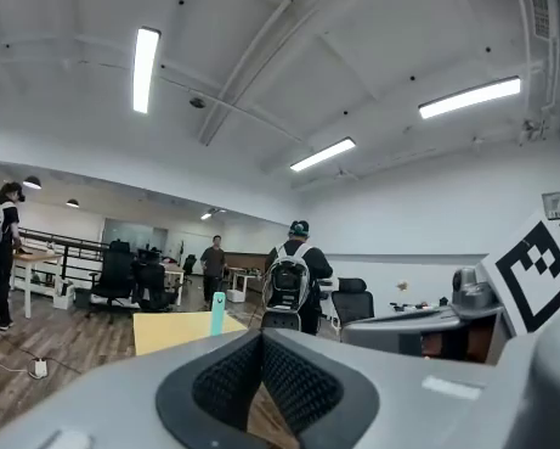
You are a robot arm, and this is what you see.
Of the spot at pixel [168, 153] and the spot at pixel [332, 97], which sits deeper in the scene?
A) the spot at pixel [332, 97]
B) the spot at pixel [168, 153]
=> B
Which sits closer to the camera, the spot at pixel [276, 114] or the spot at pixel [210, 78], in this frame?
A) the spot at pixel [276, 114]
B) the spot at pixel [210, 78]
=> B
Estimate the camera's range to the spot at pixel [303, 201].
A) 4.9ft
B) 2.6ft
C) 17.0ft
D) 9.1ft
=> C
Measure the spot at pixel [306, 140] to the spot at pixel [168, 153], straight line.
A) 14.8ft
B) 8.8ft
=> B
